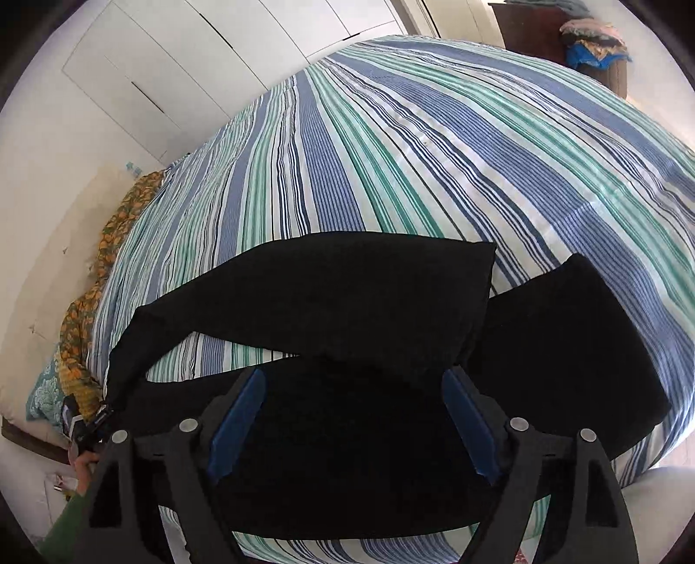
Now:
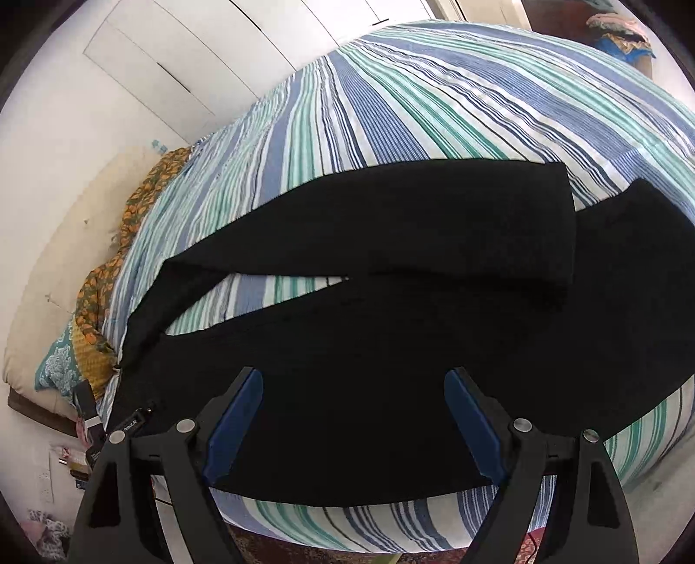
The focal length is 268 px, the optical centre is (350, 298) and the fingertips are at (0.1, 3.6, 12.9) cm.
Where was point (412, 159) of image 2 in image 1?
[349, 228]
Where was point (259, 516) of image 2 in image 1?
[245, 544]
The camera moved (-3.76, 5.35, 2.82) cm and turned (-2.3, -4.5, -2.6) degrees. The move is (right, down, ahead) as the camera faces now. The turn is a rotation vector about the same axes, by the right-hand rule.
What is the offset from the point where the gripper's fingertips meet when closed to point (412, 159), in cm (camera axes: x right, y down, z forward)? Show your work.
In image 1: (349, 228)
Lens distortion: too large to triangulate
Depth by eye ≈ 22.5 cm
Right of the camera ≈ 5.9 cm
Down from the camera ≈ -13.3 cm
From the fingertips = (right, down, depth) - fingertips = (5.9, -13.3, 22.5) - (0.1, 3.6, 12.9) = (5.8, -16.9, 9.6) cm
Between the fingers? no
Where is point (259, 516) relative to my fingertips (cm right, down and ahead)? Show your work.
In image 1: (245, 544)
Lens distortion: too large to triangulate
Depth by eye ≈ 12.8 cm
Right of the camera ≈ -6.2 cm
Down from the camera ≈ 14.8 cm
From the fingertips = (right, down, depth) - fingertips = (-6.2, 14.8, 12.8) - (0.1, 3.6, 12.9) = (-6.3, 11.2, -0.1) cm
Between the fingers? no
